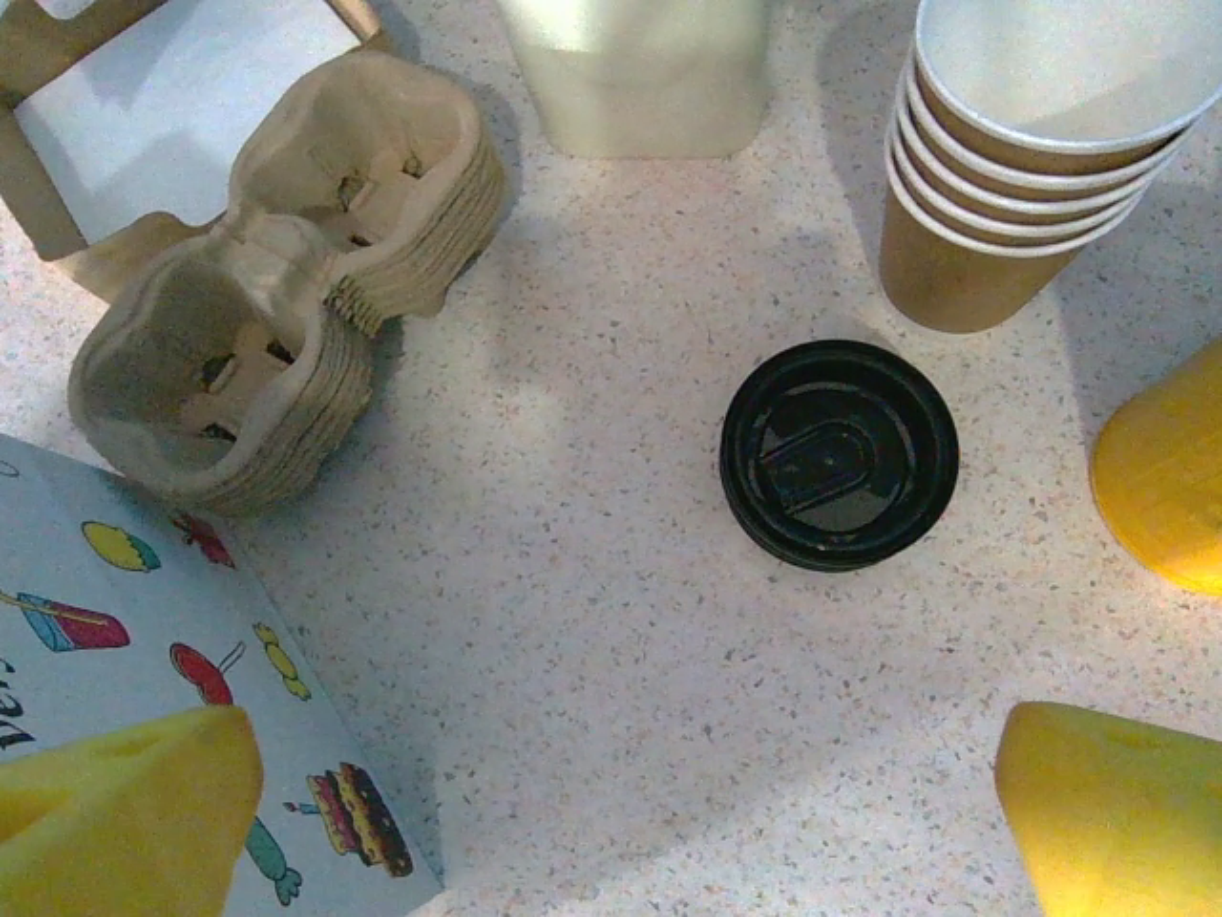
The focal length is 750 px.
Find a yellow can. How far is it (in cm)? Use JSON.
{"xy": [1156, 467], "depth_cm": 26.4}
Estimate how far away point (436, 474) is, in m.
0.358
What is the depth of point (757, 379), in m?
0.298
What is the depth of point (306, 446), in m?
0.308
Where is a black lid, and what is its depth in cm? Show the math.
Pixel: (837, 438)
Edge pixels: (720, 455), (957, 455)
Apparent span = 957 - 720 = 237 px
True span ≈ 8.9 cm
Distance = focal length × true span / apparent span = 750 × 8.9 / 237 = 28.2 cm
